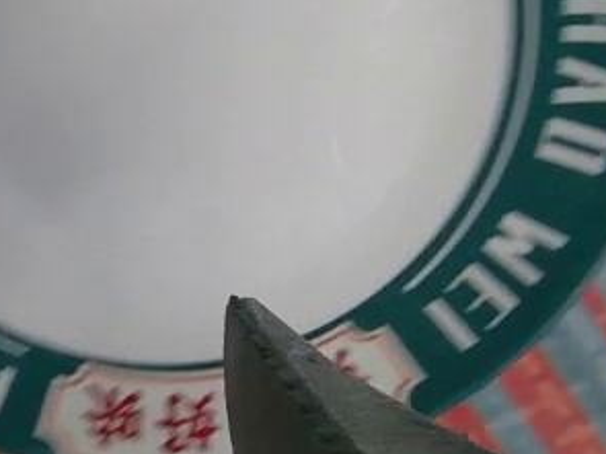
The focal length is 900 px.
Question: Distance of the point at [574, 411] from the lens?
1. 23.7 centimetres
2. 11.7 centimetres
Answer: 1.

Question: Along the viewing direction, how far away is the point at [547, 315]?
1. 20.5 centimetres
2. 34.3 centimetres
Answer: 1.

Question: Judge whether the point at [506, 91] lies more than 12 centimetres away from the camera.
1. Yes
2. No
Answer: 1.

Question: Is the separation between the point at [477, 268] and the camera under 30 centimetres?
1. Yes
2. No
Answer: 1.

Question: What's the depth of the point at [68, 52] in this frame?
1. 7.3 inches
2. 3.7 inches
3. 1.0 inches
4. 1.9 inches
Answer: 1.

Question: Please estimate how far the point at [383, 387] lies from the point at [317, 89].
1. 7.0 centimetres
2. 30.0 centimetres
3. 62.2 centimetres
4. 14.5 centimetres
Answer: 1.

